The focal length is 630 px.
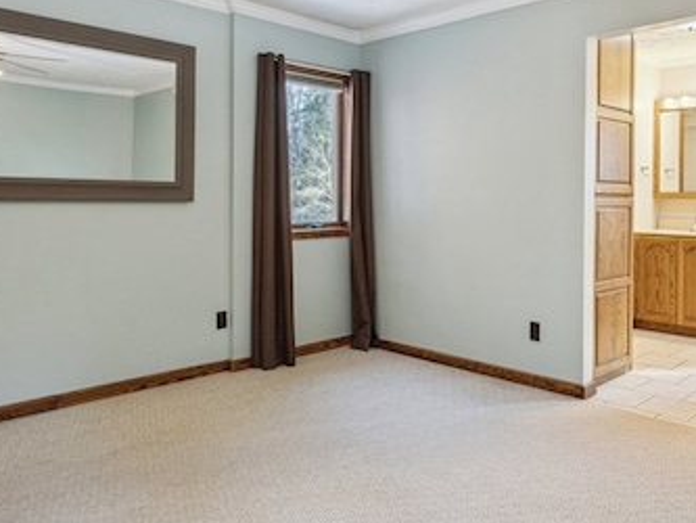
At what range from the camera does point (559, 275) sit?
3690 millimetres

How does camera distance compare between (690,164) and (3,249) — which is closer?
(3,249)

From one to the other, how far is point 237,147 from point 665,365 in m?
3.33

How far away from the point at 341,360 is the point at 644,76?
3804 millimetres

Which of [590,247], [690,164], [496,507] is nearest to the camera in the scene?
[496,507]

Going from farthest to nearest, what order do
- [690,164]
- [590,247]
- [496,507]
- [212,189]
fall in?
[690,164]
[212,189]
[590,247]
[496,507]

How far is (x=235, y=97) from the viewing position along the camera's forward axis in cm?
430

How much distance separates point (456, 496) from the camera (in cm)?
254

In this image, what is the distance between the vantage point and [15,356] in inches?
146

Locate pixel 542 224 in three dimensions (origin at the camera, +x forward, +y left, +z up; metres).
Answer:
(3.75, -1.22, 0.23)

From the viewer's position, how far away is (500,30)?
3.85 m

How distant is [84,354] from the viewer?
12.9 feet

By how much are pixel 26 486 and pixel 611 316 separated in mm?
3133

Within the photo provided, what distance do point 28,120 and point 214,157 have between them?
3.48 ft

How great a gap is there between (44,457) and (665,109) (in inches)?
212

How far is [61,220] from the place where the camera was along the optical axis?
3802 mm

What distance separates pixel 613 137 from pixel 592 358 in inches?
54.6

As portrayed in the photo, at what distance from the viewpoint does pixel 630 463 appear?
8.90ft

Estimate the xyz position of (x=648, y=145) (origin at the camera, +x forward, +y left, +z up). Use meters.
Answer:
(5.59, -2.91, 1.11)

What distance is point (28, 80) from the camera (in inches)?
142

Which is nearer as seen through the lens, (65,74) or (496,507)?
(496,507)

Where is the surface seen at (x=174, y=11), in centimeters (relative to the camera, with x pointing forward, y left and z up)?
(406, 107, 159)

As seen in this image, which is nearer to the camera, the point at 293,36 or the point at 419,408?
the point at 419,408
